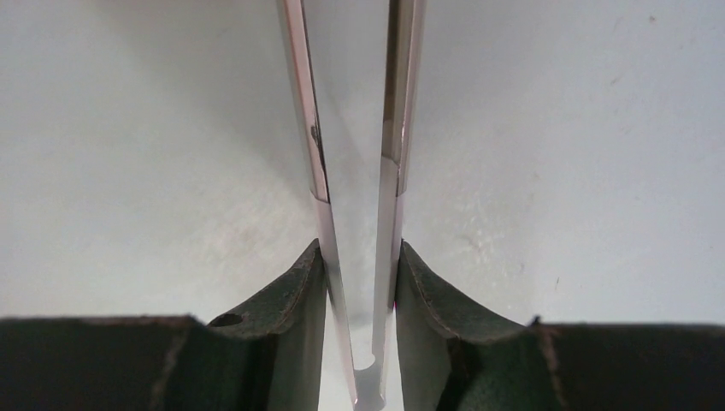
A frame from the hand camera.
Would you say the point at (306, 257) sits under 0.2 meters away from the camera?
Answer: Yes.
Quick one: depth of the point at (472, 331)? (Unit: m) Round it.
Answer: Around 0.06 meters.
If you stretched a string from the point at (391, 309) straight to the point at (677, 181), how long would it be? (Unit: m) Round it.
Answer: Around 0.16 meters.
Please tell me the depth of the point at (677, 181) as seen from the camera. (Unit: m) Round it.
Answer: Around 0.18 meters.
Depth reading at the point at (391, 309)? (Unit: m) Round it.
Answer: Around 0.21 meters.
What's the distance from my viewpoint to the point at (125, 273)? (Unit: m) Round it.
Answer: Around 0.17 meters.
